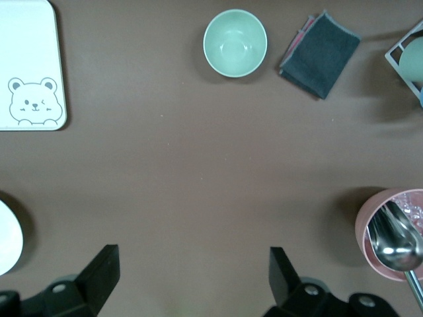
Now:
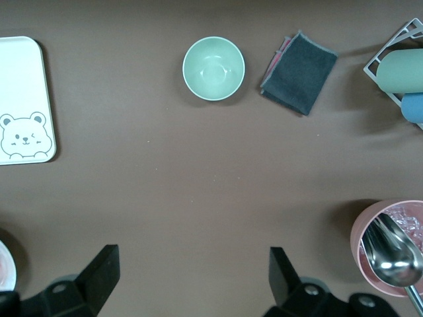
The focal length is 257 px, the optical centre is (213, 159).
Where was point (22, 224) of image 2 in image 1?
[29, 191]
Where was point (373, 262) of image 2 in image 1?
[376, 247]
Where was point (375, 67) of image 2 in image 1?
[397, 54]
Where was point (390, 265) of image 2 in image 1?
[392, 250]
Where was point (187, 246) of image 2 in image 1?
[194, 222]
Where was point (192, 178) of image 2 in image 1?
[203, 155]
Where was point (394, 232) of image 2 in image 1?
[399, 219]
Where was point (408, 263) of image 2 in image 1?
[409, 250]
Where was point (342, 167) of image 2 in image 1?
[353, 153]
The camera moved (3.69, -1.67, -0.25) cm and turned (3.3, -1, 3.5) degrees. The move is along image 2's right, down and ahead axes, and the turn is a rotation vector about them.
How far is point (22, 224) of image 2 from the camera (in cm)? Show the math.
In image 1: (29, 191)
Lens distortion: small
Corrected for the turn = (29, 191) rotated by (-3.3, 1, -3.5) degrees = (37, 217)
Parallax in x = 37 - 22 = 15 px
Pixels from centre = 37 - 213 = -176 px
Depth = (focal length × move right - pixels from centre × move ahead) / parallax = (257 × 3.69 - (-176) × (-0.25)) / 15 = (948.33 - 44) / 15 = 904.33 / 15 = 60.3 cm
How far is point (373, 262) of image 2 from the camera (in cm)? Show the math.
In image 1: (376, 247)
Lens distortion: small
Corrected for the turn = (376, 247) rotated by (-3.3, 1, -3.5) degrees = (392, 254)
Parallax in x = 392 - 373 = 19 px
Pixels from centre = 392 - 213 = 179 px
Depth = (focal length × move right - pixels from centre × move ahead) / parallax = (257 × 3.69 - 179 × (-0.25)) / 19 = (948.33 - (-44.75)) / 19 = 993.08 / 19 = 52.3 cm
